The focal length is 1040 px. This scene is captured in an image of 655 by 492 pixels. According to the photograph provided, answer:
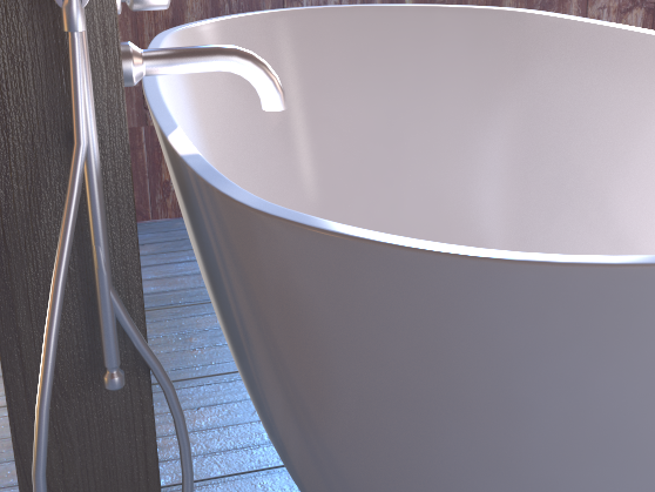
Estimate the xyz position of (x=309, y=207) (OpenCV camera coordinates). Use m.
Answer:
(-0.05, -0.10, 2.71)

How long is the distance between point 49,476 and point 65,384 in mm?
139

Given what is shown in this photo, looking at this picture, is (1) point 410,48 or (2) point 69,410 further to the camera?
(1) point 410,48

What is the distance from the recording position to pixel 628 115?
230 cm

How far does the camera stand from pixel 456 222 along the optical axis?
8.89 feet

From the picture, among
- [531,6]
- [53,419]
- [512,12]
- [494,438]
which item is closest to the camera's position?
[494,438]

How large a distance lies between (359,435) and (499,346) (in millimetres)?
275

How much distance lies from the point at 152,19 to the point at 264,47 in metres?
0.48

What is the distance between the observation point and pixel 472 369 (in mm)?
1098

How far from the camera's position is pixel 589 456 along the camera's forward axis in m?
1.15

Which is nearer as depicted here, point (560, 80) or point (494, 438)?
point (494, 438)

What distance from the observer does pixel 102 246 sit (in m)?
1.29

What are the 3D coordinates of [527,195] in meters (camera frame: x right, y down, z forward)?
(0.50, -0.13, 2.59)

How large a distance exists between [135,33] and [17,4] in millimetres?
1828

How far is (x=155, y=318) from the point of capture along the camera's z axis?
2.49m

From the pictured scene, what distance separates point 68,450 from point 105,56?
1.77 ft

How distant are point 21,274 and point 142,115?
71.6 inches

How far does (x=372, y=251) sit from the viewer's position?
1.06 m

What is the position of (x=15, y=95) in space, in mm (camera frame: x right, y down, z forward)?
(-375, -181, 1255)

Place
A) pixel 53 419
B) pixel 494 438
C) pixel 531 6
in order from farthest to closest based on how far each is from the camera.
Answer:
1. pixel 531 6
2. pixel 53 419
3. pixel 494 438

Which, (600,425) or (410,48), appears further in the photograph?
(410,48)

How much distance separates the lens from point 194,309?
2.54 meters

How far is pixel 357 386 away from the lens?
1.21m
